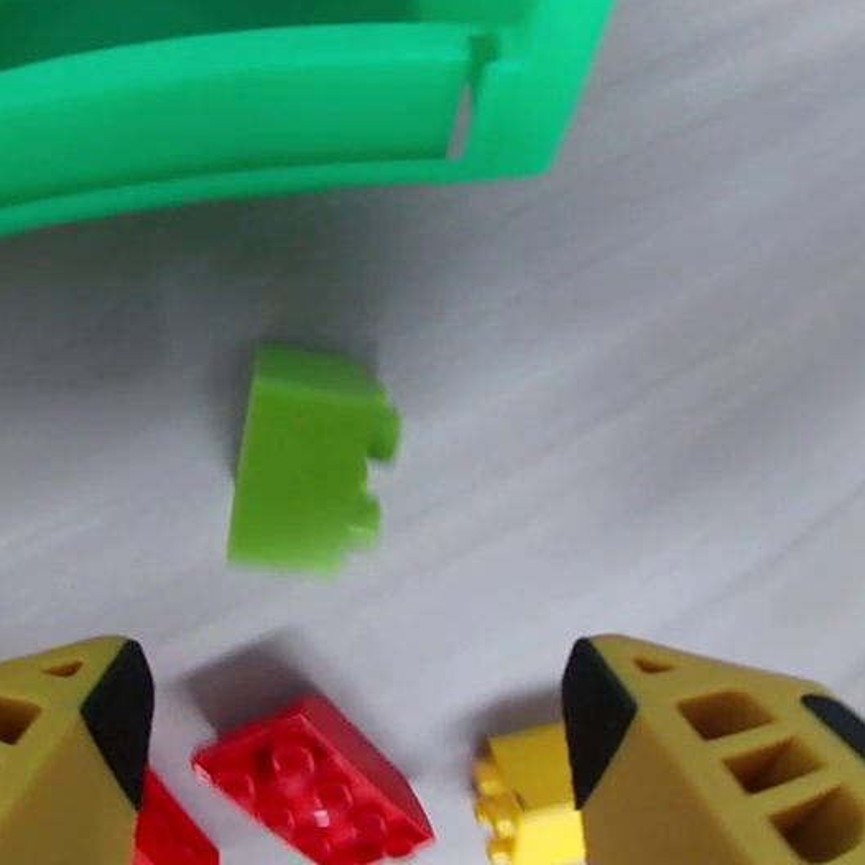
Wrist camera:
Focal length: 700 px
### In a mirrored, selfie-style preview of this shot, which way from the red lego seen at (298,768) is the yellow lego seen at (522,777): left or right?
left

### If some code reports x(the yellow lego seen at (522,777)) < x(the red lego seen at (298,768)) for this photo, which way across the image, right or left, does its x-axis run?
left

